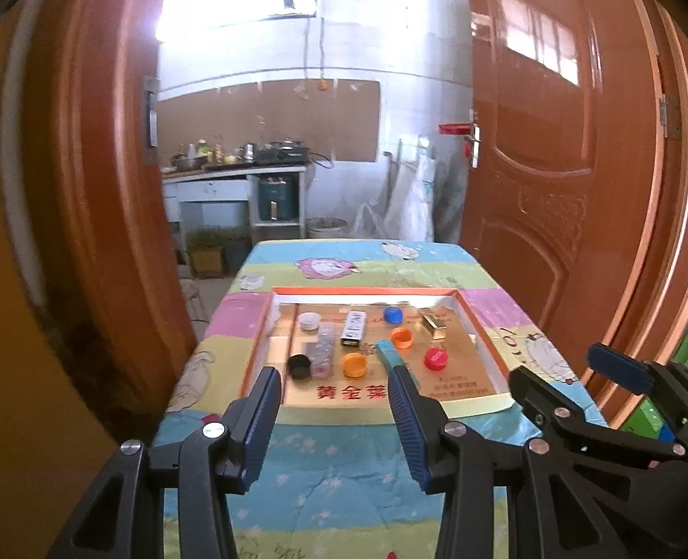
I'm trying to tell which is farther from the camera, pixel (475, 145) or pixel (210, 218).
pixel (210, 218)

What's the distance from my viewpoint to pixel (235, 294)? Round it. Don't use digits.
forty-eight centimetres

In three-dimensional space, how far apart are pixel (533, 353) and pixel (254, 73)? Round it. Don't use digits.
two hundred thirty-five centimetres

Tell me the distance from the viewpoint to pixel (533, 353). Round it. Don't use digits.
thirty-six centimetres

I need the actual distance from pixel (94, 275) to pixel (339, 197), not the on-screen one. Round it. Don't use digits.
two hundred six centimetres

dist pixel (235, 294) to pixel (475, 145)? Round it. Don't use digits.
one hundred three centimetres

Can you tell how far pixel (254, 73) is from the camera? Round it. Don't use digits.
one hundred seventy-two centimetres

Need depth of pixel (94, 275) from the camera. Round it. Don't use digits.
eighteen centimetres

